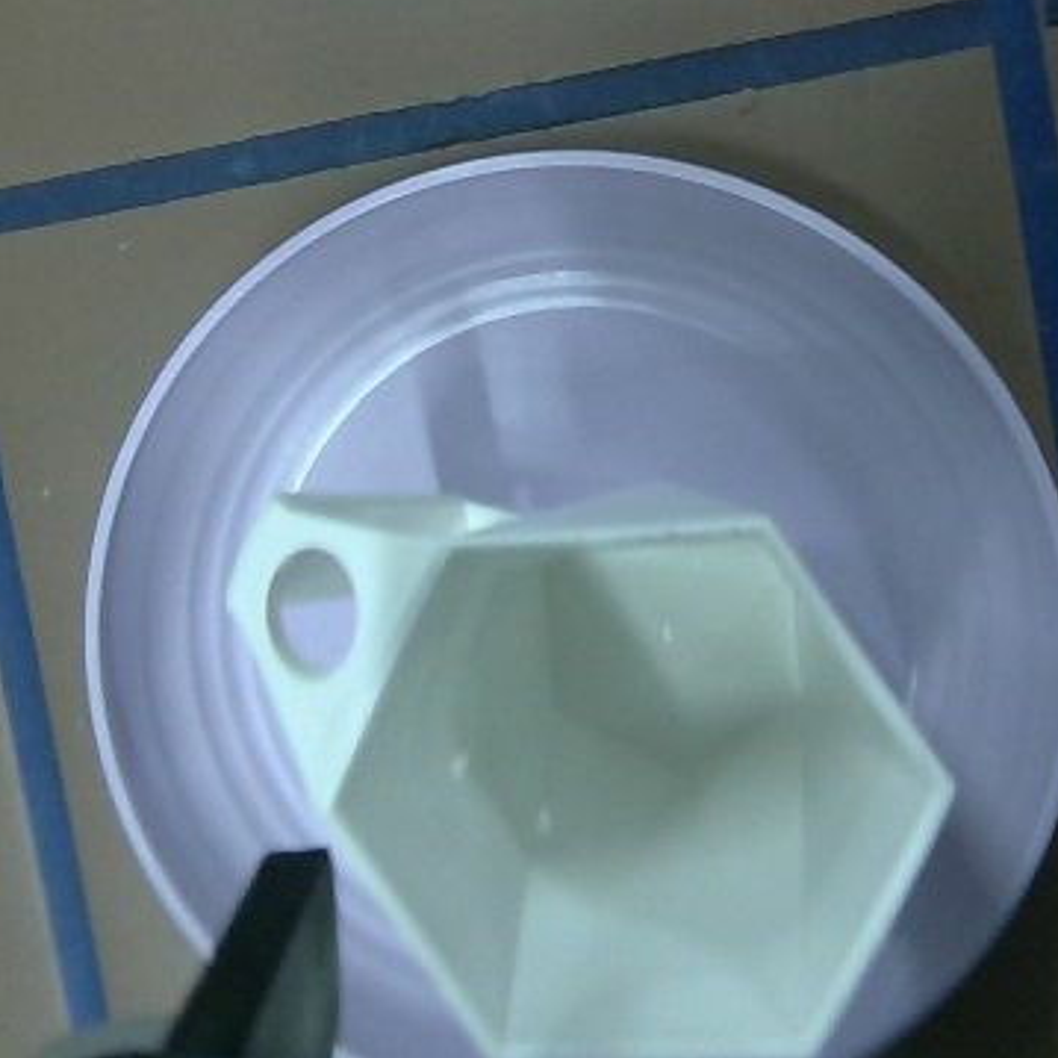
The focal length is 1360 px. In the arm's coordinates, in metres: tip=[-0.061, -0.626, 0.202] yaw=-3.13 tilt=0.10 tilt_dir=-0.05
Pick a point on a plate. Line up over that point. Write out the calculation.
Plate: at (540, 331)
Where the gripper would land: (738, 564)
Offset right in the picture ~ -0.044 m
Offset up in the picture ~ 0.056 m
Picture right, in the arm's axes = (cos(yaw), sin(yaw)) = (cos(-3.13), sin(-3.13)) = (-1.000, -0.012)
Picture up, in the arm's axes = (-sin(yaw), cos(yaw)) = (0.012, -1.000)
Move = offset right * picture right + offset up * picture up = -0.044 * (-1.000, -0.012) + 0.056 * (0.012, -1.000) = (0.045, -0.055) m
New position = tip + move = (-0.061, -0.626) + (0.045, -0.055) = (-0.016, -0.681) m
Length of the move = sqrt(0.045**2 + (-0.055)**2) = 0.071 m
Lined up before moving (within 0.02 m)? 0.071 >= 0.02, so no
